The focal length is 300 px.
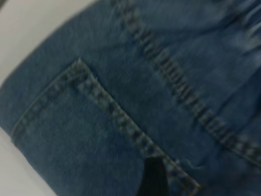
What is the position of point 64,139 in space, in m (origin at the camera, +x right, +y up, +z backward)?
(-0.053, -0.034, -0.244)

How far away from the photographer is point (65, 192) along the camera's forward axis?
241mm

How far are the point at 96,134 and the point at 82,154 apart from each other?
1.9cm

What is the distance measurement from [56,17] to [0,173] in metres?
0.142

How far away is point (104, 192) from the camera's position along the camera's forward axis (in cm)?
23.4

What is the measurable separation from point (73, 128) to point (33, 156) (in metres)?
0.041

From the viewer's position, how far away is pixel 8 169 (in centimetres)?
25.8

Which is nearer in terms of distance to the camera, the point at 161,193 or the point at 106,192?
the point at 161,193

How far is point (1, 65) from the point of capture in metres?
0.271

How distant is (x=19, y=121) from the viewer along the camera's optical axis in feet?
0.831

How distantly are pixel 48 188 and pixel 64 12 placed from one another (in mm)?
150

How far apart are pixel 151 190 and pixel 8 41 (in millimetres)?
225

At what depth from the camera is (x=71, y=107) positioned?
9.70 inches

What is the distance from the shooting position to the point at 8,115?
0.259 meters

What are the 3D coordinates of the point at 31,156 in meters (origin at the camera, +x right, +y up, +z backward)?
(-0.082, -0.049, -0.250)

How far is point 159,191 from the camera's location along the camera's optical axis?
0.097 m

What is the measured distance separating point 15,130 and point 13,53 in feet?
0.227

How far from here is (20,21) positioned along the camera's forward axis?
0.273m

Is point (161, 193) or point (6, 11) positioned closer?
point (161, 193)

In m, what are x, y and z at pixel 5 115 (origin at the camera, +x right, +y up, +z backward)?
(-0.107, -0.015, -0.260)
